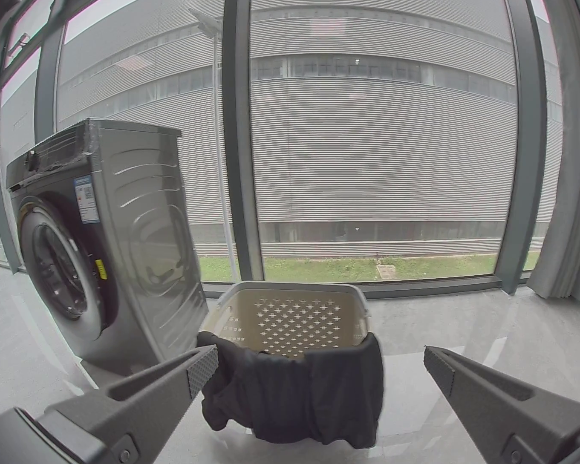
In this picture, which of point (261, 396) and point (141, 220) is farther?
point (141, 220)

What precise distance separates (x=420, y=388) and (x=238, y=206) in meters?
0.956

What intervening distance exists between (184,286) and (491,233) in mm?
1560

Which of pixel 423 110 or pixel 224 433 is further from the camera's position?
pixel 423 110

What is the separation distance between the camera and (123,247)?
493 mm

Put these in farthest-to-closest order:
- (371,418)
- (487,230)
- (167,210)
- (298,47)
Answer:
(487,230), (298,47), (167,210), (371,418)

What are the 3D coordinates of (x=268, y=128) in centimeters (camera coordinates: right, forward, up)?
(-10.4, 95.1, 46.4)

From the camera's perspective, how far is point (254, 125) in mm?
953

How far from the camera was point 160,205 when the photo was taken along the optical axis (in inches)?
25.58

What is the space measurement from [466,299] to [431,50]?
1.275 m

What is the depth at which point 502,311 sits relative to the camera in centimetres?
78.0

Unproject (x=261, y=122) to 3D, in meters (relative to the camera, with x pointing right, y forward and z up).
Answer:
(-0.133, 0.946, 0.491)

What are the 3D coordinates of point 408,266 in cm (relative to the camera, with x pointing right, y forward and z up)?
(63.6, 107.9, -18.6)

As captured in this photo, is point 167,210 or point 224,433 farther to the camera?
point 167,210

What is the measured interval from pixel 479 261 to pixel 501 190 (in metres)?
0.434

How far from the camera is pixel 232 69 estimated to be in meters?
0.741

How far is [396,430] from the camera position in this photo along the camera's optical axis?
437 millimetres

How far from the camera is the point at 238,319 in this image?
630 millimetres

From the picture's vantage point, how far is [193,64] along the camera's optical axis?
873mm

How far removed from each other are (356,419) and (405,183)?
37.68 inches

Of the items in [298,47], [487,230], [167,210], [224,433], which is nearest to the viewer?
[224,433]

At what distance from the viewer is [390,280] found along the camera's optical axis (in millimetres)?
1115

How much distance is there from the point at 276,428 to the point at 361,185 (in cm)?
96.0
